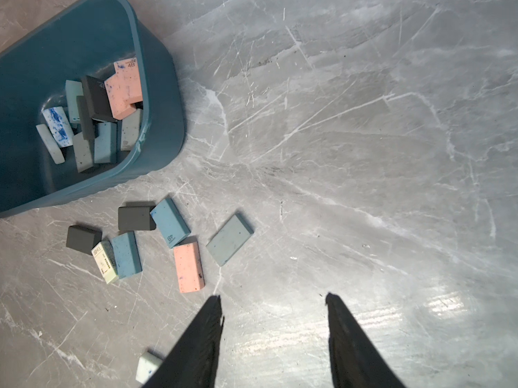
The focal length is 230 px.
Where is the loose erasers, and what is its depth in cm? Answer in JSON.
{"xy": [170, 226], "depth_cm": 24.4}
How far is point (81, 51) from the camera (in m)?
0.26
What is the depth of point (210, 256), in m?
0.24
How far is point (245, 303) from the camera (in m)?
0.23
